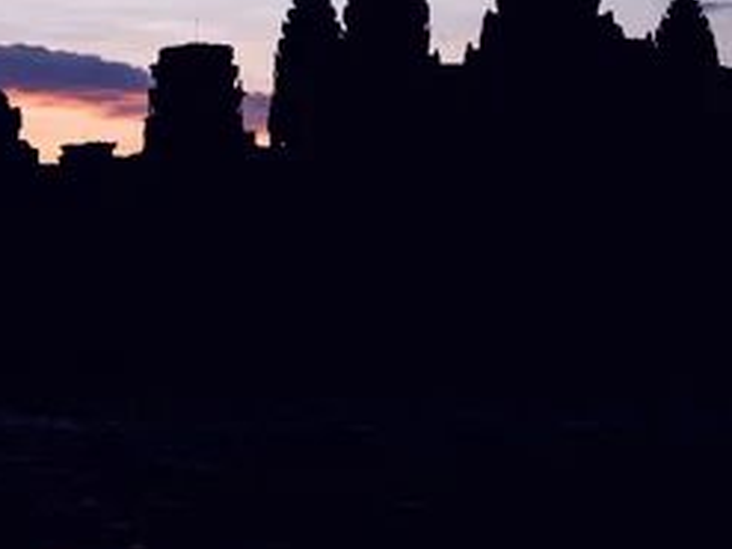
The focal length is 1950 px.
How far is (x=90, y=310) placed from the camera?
5841cm

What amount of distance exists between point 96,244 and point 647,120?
18.5 metres

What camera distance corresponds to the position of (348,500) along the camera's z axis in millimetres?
25235

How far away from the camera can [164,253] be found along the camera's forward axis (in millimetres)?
59275

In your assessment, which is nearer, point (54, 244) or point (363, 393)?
point (363, 393)

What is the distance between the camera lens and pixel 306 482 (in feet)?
90.7

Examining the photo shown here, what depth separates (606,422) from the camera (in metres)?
40.1

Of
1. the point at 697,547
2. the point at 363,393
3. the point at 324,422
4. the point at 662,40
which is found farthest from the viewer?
the point at 662,40

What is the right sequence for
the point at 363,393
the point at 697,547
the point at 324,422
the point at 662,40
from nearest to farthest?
the point at 697,547, the point at 324,422, the point at 363,393, the point at 662,40

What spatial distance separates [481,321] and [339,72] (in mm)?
16261

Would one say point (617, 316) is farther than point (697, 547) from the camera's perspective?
Yes

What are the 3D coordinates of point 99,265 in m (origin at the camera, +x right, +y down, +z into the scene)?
(-8.10, -0.26, 59.57)

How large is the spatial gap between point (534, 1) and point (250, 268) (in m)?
13.3

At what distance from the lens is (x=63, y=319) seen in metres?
58.2

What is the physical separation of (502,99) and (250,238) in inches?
379

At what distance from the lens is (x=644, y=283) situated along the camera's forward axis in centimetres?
5725

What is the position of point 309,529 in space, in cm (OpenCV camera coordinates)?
(-65, 292, 2227)

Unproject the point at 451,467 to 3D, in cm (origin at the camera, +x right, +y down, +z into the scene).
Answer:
(132, 295, 2982)

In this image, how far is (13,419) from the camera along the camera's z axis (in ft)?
134

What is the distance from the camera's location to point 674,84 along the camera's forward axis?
2962 inches

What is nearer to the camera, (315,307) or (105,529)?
(105,529)

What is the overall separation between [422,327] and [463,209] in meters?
5.68

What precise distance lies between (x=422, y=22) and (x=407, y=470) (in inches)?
1636
